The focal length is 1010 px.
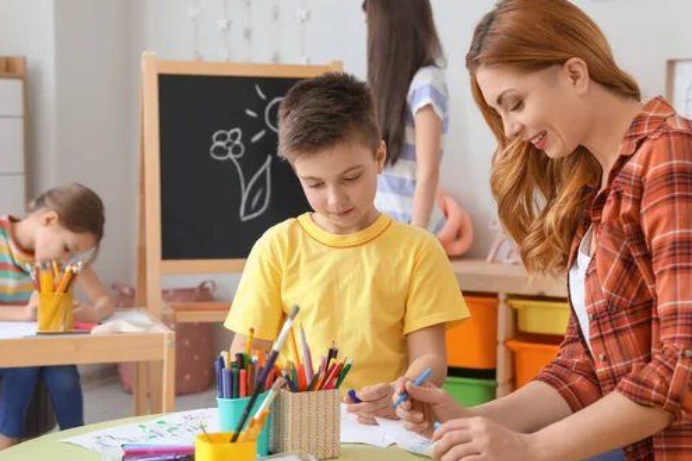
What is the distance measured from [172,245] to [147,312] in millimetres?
268

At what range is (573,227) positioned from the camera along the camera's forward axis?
1381 mm

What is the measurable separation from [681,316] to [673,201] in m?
0.13

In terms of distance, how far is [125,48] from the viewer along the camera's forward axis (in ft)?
14.3

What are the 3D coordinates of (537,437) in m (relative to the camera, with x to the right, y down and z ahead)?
(0.22, 0.23, 1.13)

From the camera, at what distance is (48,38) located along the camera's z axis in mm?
3961

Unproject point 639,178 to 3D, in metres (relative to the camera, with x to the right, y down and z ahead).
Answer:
(0.34, -0.06, 1.16)

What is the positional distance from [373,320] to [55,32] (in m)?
2.77

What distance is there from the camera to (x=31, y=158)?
13.1 ft

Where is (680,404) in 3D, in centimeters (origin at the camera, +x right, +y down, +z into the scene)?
(36, 19, 108)

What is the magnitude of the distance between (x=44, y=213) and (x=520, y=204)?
159 cm

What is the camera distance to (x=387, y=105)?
2717 millimetres

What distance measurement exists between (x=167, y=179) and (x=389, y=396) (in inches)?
67.1

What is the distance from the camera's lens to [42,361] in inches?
84.9

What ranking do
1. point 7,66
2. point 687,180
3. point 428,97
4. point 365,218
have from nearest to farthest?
point 687,180
point 365,218
point 428,97
point 7,66

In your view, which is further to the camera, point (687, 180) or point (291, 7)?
point (291, 7)

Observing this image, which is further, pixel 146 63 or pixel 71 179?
pixel 71 179

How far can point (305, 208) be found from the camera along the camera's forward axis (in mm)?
3006

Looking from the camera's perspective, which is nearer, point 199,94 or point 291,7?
point 199,94

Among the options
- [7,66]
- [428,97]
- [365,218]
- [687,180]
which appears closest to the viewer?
[687,180]

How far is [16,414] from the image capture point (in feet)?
8.67

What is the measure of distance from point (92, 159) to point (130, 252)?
1.54ft

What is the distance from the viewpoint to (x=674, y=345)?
108 centimetres
